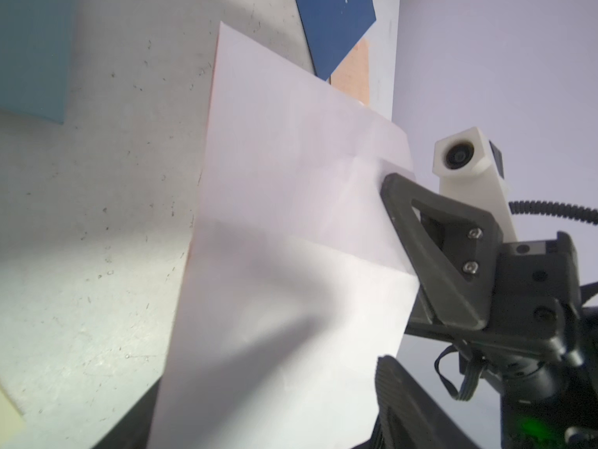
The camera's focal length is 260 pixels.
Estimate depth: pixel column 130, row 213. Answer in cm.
14.4cm
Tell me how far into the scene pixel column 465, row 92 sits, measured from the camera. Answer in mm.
548mm
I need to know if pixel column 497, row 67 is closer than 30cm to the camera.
No
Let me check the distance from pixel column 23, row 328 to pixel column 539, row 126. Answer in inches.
28.1in
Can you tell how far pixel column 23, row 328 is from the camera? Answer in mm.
111mm
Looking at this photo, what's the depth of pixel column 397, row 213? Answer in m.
0.127m
